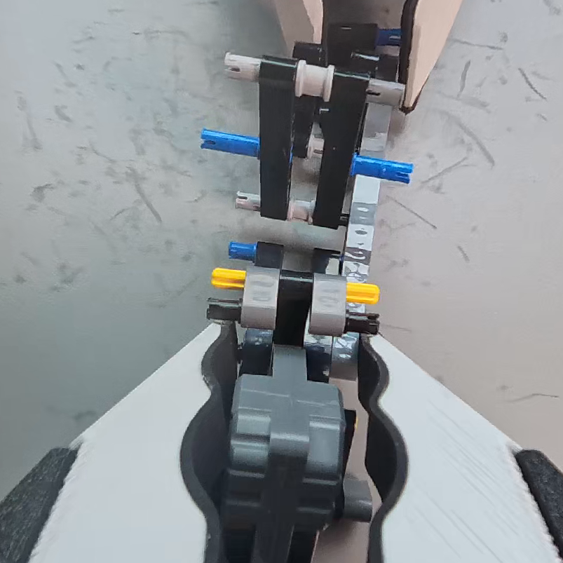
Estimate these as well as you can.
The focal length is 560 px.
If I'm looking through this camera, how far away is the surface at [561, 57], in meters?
Close to 0.222 m.
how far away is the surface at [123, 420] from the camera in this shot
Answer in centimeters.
9.9 cm, roughly.
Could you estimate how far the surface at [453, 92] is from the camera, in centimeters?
21.3 cm.
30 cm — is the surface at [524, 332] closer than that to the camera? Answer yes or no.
Yes.
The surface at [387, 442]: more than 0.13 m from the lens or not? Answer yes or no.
No.
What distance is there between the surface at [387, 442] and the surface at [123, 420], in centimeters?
It's about 4.7 cm.
